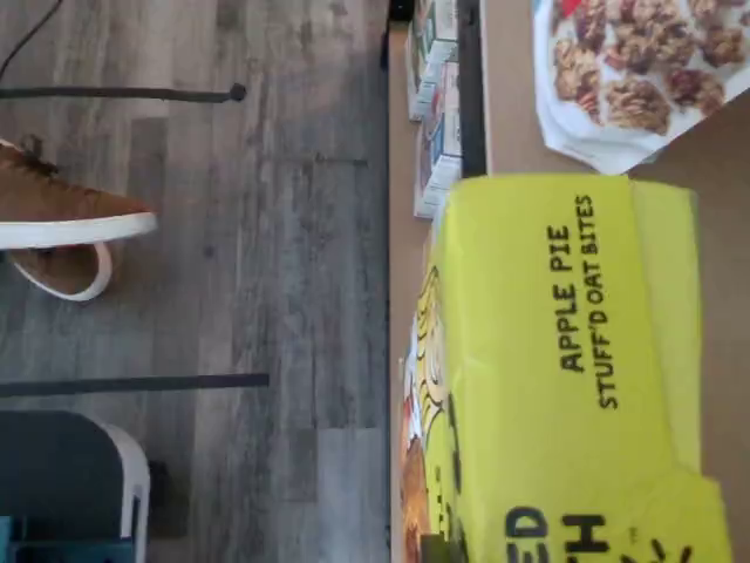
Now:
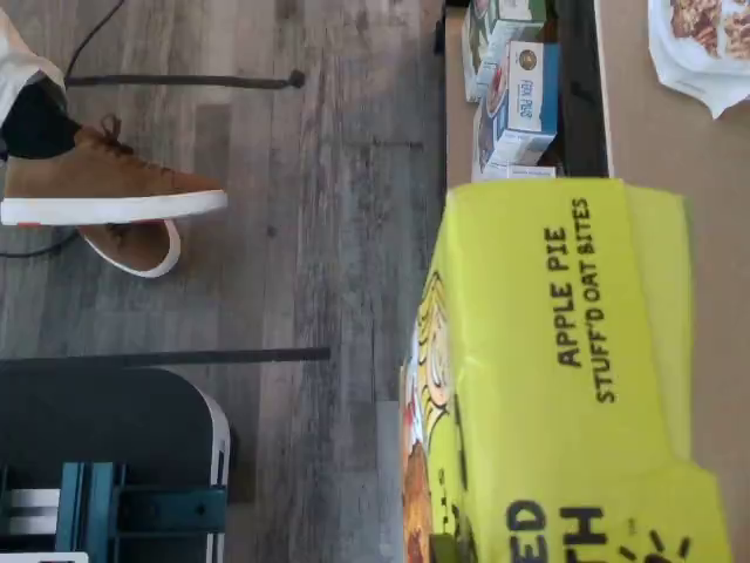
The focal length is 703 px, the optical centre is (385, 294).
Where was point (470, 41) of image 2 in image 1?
[412, 59]
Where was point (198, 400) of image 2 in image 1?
[108, 446]
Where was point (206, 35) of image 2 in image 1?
[143, 47]
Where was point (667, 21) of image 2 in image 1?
[551, 82]
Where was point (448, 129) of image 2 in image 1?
[391, 147]
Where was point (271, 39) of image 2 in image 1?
[211, 51]
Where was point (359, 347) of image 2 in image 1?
[299, 372]
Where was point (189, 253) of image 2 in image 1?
[121, 276]
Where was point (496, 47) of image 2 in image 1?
[434, 67]
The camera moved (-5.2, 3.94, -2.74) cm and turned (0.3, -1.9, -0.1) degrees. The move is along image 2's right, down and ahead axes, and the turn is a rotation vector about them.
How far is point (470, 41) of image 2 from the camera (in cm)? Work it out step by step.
Same point in image 1: (412, 59)
Lens distortion: small
With the camera's turn undone = (412, 59) rotated by (-0.3, 1.9, 0.1) degrees = (436, 63)
Parallax in x = 436 - 470 = -34 px
Pixels from centre = 436 - 385 = 51 px
Depth = (focal length * move right - pixels from centre * move ahead) / parallax = (703 * (-5.2) - 51 * (-2.74)) / (-34) = (-3655.6 - (-139.74)) / (-34) = -3515.86 / (-34) = 103.4 cm
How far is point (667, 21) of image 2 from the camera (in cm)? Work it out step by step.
Same point in image 1: (551, 82)
Lens distortion: small
With the camera's turn undone = (551, 82) rotated by (-0.3, 1.9, 0.1) degrees = (576, 85)
Parallax in x = 576 - 667 = -91 px
Pixels from centre = 576 - 385 = 191 px
Depth = (focal length * move right - pixels from centre * move ahead) / parallax = (703 * (-5.2) - 191 * (-2.74)) / (-91) = (-3655.6 - (-523.34)) / (-91) = -3132.26 / (-91) = 34.4 cm
